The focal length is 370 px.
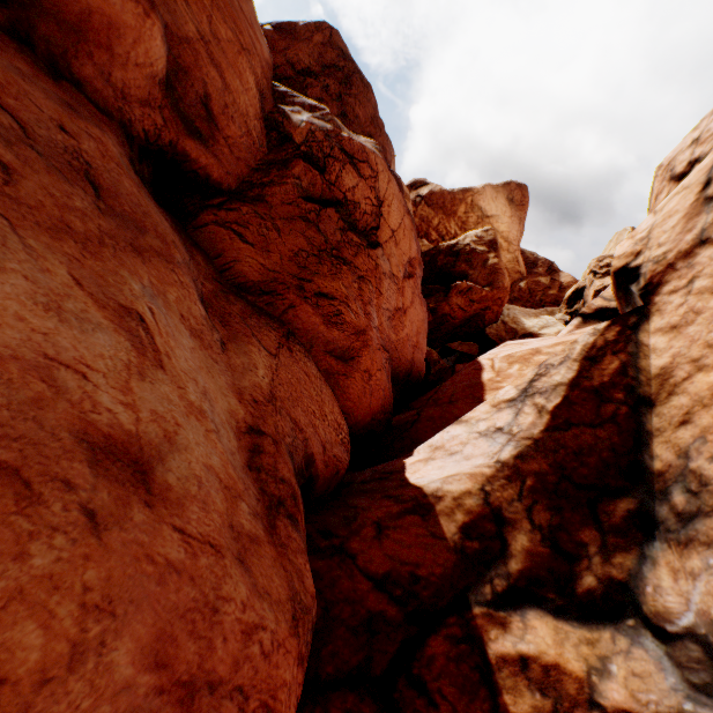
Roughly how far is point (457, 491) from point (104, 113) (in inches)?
525

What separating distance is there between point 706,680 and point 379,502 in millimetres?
6038

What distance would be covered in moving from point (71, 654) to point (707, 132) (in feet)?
61.9

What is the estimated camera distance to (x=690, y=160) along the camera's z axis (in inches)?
481

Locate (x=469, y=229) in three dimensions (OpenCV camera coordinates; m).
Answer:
(15.56, -17.46, 50.59)

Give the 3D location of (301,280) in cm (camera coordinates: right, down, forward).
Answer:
(-196, -270, 1308)

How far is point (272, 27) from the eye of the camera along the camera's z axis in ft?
115

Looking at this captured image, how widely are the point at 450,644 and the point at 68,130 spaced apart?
12.6 m

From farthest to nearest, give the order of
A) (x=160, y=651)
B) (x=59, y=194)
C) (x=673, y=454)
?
(x=673, y=454)
(x=59, y=194)
(x=160, y=651)

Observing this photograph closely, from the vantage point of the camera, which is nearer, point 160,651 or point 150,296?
point 160,651

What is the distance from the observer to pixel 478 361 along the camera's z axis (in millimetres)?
16209

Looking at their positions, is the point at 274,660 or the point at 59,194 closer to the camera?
the point at 274,660

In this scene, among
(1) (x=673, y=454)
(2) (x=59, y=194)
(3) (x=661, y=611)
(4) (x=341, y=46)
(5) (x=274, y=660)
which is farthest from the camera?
(4) (x=341, y=46)

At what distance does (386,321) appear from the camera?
56.3ft

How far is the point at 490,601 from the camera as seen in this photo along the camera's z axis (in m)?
7.41

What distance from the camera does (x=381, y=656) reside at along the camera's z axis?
6884 millimetres

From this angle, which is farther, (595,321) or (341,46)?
(341,46)

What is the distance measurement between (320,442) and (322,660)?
4252mm

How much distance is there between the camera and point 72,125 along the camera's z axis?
7659 mm

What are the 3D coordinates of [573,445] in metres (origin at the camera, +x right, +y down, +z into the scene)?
(5.09, 2.08, 8.64)

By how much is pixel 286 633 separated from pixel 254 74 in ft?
65.1

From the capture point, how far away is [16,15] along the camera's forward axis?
870cm

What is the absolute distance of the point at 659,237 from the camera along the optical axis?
9.70 meters
